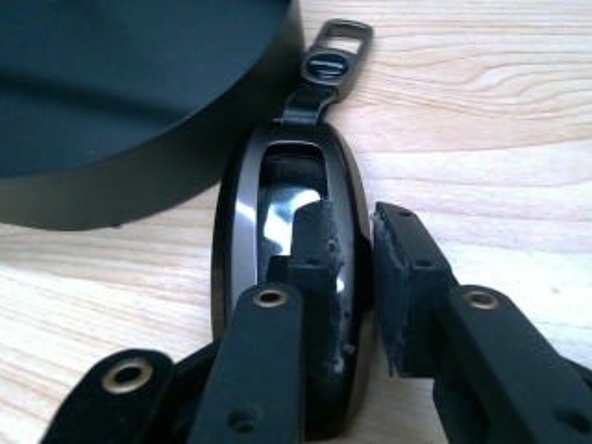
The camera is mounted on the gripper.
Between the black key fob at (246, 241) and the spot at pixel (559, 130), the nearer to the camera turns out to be the black key fob at (246, 241).
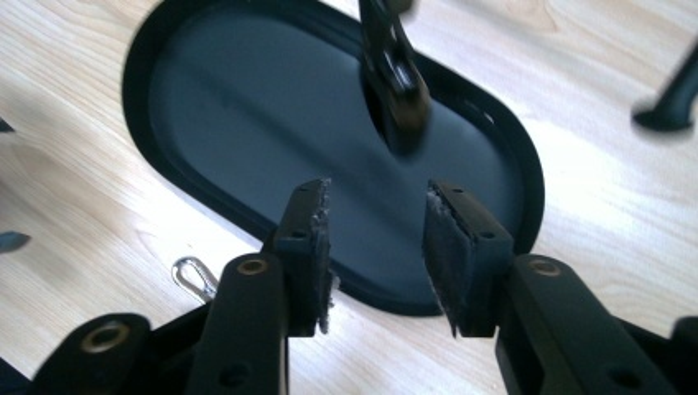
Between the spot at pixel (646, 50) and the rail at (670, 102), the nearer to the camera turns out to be the rail at (670, 102).
